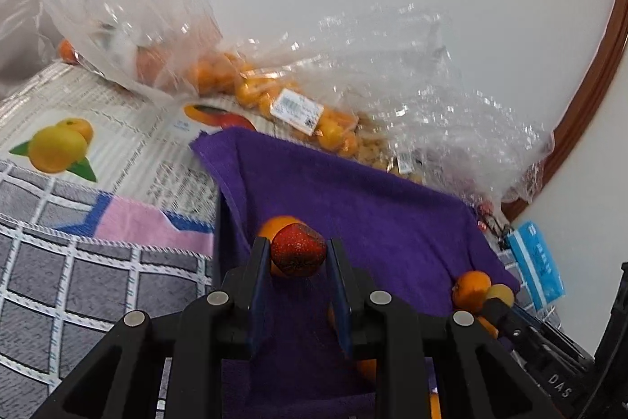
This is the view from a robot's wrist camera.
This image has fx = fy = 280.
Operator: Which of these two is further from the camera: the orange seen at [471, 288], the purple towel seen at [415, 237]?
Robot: the purple towel
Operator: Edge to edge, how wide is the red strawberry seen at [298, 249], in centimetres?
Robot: 2.4cm
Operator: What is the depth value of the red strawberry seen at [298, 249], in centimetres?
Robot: 11.4cm
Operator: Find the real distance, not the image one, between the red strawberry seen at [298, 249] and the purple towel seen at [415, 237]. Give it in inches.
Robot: 8.4in
